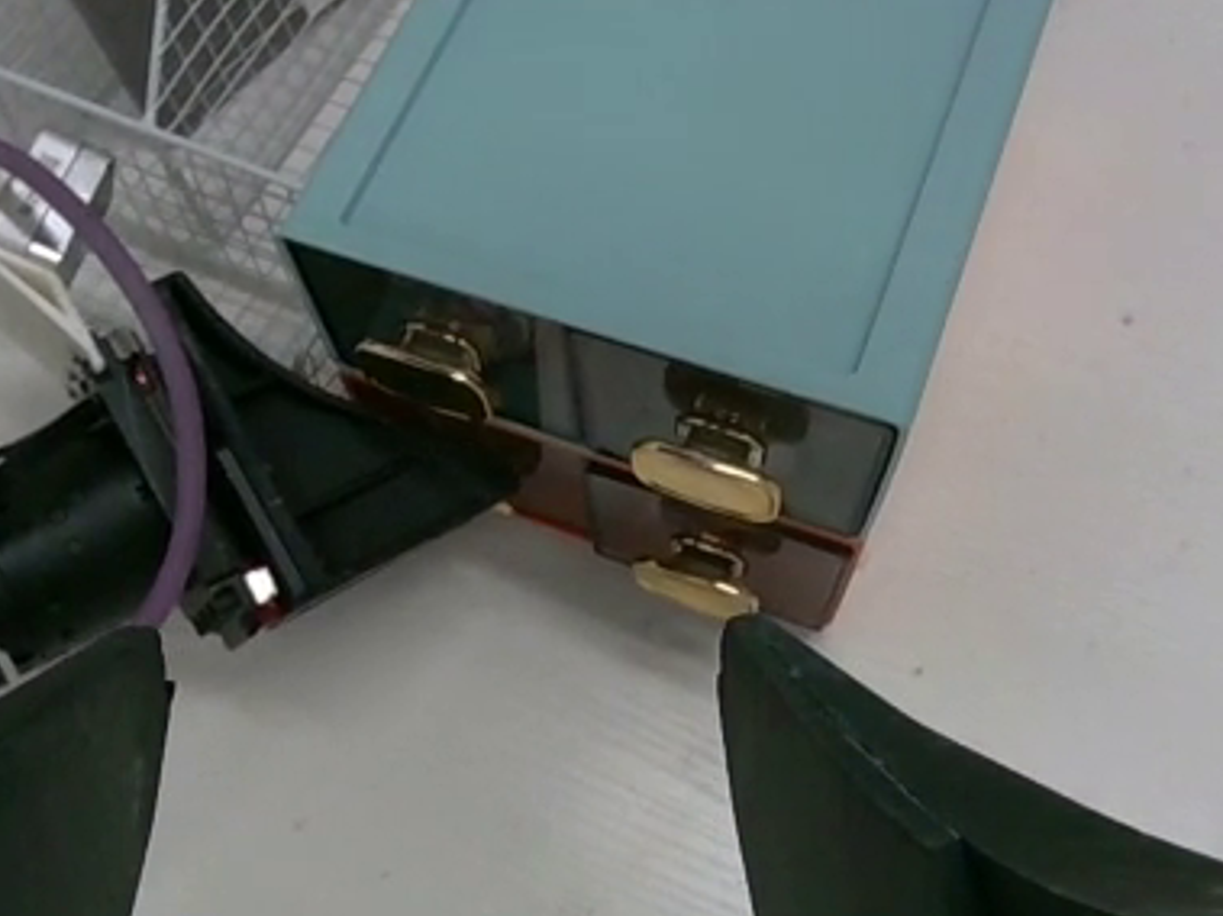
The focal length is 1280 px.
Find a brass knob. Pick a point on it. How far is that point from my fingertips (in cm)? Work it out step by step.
Where the fingertips would meet: pixel (442, 648), depth ≈ 14.9 cm
Brass knob: pixel (698, 572), depth ≈ 37.9 cm
Ahead = object depth − fingertip depth = 37.9 − 14.9 = 23.0 cm
Right of the fingertips ≈ 6.8 cm
Down from the fingertips ≈ 0.7 cm
Total distance = √(ahead² + right² + down²) = √(23.0² + 6.8² + 0.7²) = 24.0 cm
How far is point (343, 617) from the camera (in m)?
0.438
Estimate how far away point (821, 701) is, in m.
0.112
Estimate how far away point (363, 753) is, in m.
0.417
